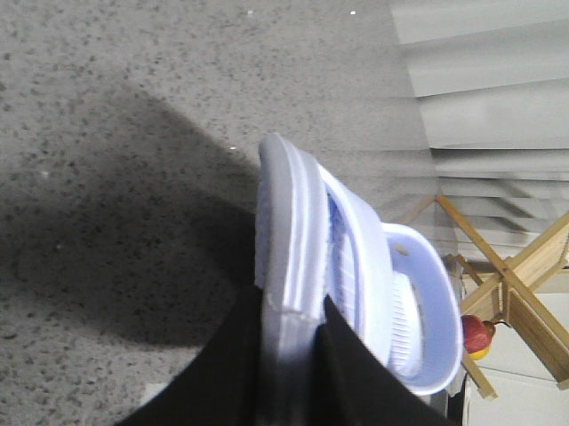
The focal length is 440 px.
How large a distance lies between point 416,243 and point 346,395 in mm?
186

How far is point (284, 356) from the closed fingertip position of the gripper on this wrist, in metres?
0.030

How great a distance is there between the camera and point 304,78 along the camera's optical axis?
0.322 m

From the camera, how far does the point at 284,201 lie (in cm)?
10.2

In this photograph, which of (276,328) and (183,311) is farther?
(183,311)

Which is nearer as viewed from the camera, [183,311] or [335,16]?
[183,311]

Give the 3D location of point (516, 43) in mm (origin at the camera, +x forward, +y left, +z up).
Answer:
(576, -301, 198)

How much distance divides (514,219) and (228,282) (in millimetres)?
1047

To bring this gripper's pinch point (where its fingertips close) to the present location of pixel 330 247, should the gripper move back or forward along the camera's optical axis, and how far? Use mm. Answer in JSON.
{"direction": "forward", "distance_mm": 27}

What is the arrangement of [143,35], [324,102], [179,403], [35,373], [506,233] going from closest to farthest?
[179,403], [35,373], [143,35], [324,102], [506,233]

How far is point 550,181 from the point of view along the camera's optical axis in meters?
0.914

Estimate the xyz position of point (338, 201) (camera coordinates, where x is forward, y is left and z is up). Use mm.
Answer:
(136, -17, -2)

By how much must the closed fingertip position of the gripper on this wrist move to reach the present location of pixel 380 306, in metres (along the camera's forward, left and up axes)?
(0.022, -0.030, -0.002)

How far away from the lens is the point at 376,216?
0.497 feet

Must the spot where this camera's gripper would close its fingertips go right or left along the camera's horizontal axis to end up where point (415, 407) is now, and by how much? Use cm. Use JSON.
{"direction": "right", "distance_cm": 2.0}

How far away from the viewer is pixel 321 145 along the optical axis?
1.168 feet

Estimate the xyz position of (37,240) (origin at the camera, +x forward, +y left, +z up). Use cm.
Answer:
(14.5, 8.1, -1.5)

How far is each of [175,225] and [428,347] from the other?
159mm

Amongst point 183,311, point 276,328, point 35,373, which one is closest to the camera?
point 276,328

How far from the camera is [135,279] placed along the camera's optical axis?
183 millimetres

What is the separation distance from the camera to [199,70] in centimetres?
21.4

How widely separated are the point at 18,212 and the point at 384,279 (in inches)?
4.65

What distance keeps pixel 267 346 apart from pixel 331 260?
6.1 centimetres

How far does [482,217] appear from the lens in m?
1.130

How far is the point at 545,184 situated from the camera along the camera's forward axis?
3.036 ft

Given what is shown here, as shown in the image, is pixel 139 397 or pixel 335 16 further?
pixel 335 16
